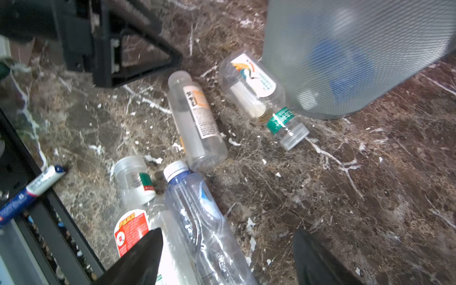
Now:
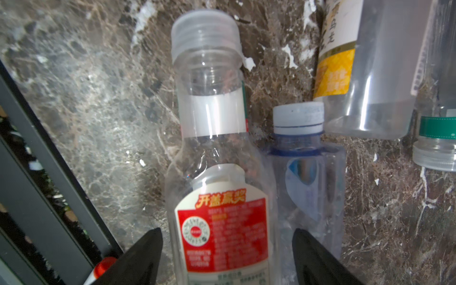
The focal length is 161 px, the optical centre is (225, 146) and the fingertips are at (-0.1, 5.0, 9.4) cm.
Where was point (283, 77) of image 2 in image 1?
[178, 156]
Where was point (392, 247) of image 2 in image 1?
[342, 219]
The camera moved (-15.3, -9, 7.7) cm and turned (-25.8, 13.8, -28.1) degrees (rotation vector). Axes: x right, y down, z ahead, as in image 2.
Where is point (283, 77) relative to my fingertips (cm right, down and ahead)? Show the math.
Same point in image 1: (178, 156)
Lens distortion: small
With the camera's turn undone = (178, 156) rotated by (25.8, -13.8, 28.1) degrees = (145, 38)
Shift in x = 145 - 283 = -138 px
Pixels from centre = 145 - 225 = -80 px
Depth = (focal length * move right - pixels from centre * move ahead) / shift = (161 * (-15.3) - (-80) * 7.7) / (-138) = (-2463.3 - (-616)) / (-138) = -1847.3 / (-138) = 13.4 cm
Right of the camera ≈ 4.8 cm
Down from the camera ≈ -5.4 cm
From the fingertips = (right, down, depth) - fingertips = (4.8, -5.4, 13.4) - (-0.1, 5.0, 9.4) = (4.9, -10.4, 4.0) cm
Between the fingers? no
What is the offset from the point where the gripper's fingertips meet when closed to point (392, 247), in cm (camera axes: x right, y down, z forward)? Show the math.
Same point in image 1: (342, 219)
Lens distortion: small
With the camera's turn undone = (342, 219) rotated by (25.8, -13.8, 28.1) degrees = (260, 168)
Shift in x = 260 - 392 = -132 px
Pixels from centre = 260 - 225 = 35 px
Depth = (focal length * move right - pixels from centre * move ahead) / shift = (161 * (-15.3) - 35 * 7.7) / (-132) = (-2463.3 - 269.5) / (-132) = -2732.8 / (-132) = 20.7 cm
Right of the camera ≈ 21.6 cm
Down from the camera ≈ 12.2 cm
From the fingertips = (right, down, depth) - fingertips = (21.6, 12.2, 20.7) - (-0.1, 5.0, 9.4) = (21.7, 7.2, 11.3) cm
Between the fingers? no
